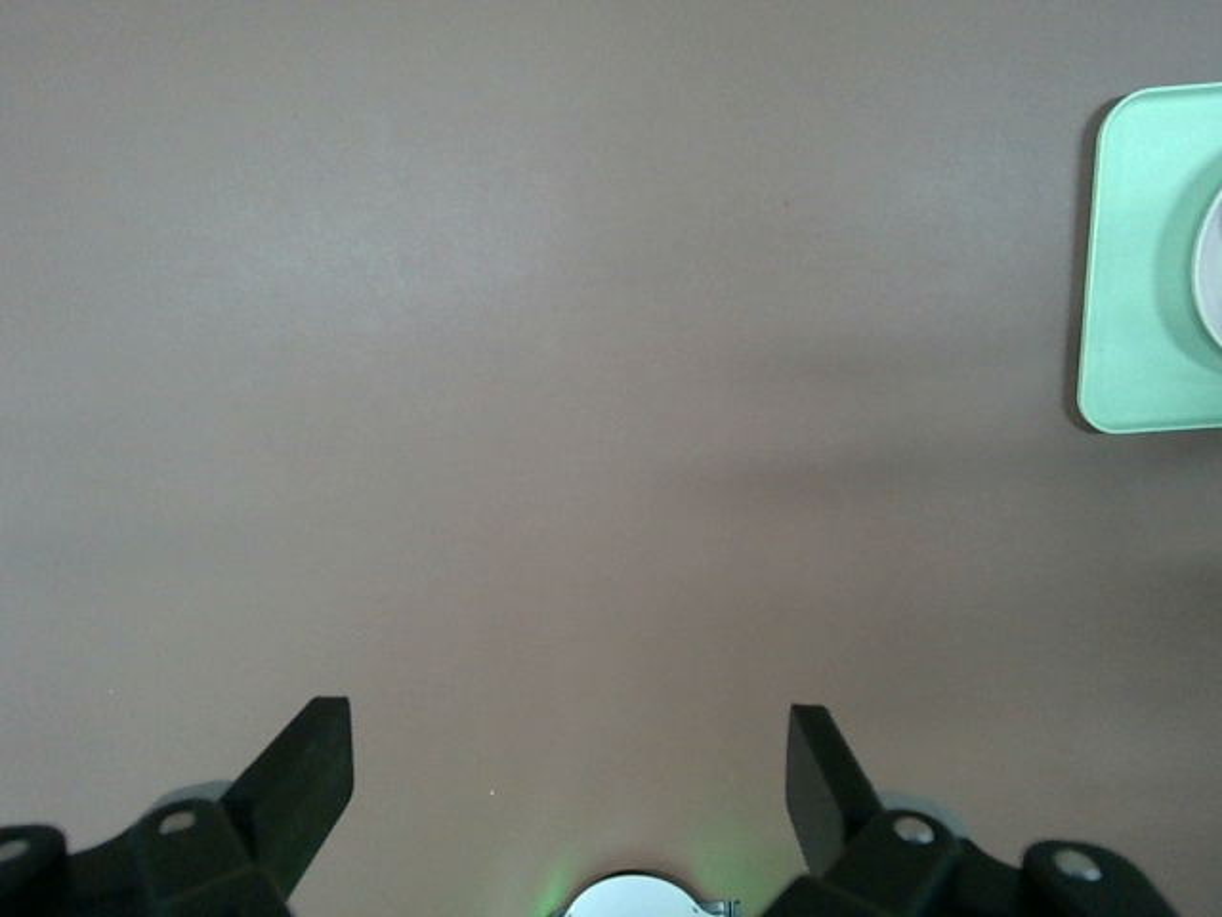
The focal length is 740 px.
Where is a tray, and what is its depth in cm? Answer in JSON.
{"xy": [1152, 362], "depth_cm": 60.7}
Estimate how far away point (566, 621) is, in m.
0.671
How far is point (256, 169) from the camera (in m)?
0.585
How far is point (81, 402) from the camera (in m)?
0.630
